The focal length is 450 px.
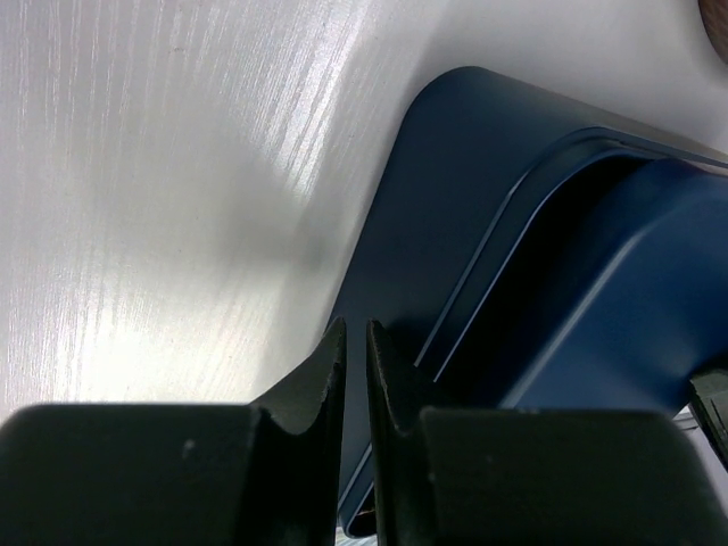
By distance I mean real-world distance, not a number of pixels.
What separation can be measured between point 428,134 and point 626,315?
0.076 m

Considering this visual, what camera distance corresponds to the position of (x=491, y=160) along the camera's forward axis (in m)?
0.111

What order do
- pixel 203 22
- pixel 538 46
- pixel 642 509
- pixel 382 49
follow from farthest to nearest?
pixel 538 46, pixel 382 49, pixel 203 22, pixel 642 509

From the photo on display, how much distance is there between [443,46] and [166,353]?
13.7 cm

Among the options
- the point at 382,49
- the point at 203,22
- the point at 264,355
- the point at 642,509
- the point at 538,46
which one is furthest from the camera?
the point at 264,355

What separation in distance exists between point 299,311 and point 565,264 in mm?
99

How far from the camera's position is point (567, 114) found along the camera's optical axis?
0.110 meters

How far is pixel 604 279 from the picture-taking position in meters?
0.107

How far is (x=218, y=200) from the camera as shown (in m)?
0.132

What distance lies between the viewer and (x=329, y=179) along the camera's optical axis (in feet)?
0.469

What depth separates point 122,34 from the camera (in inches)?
3.86

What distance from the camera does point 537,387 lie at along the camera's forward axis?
0.413 ft

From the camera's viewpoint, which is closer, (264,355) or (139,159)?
(139,159)

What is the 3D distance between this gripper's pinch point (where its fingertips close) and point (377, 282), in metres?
0.017

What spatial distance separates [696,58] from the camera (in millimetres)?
179

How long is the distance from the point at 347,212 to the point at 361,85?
0.042 metres

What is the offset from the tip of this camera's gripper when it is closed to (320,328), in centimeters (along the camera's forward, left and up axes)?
(3.5, 1.5, -0.3)

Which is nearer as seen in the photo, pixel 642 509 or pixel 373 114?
pixel 642 509

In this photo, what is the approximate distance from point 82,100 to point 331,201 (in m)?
0.073

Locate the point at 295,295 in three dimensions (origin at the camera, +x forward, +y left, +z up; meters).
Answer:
(0.167, 0.026, -0.007)

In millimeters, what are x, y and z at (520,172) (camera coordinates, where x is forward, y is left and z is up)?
(103, -36, 24)

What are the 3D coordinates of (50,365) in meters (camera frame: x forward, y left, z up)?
(0.142, 0.101, -0.029)

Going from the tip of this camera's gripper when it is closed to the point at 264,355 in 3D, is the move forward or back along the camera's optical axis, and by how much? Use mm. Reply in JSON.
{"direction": "forward", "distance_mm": 32}

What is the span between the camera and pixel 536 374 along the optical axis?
0.121 m

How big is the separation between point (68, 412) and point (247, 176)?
105mm

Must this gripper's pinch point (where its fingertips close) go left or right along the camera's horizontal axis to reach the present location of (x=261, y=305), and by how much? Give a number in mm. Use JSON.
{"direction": "left", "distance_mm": 35}
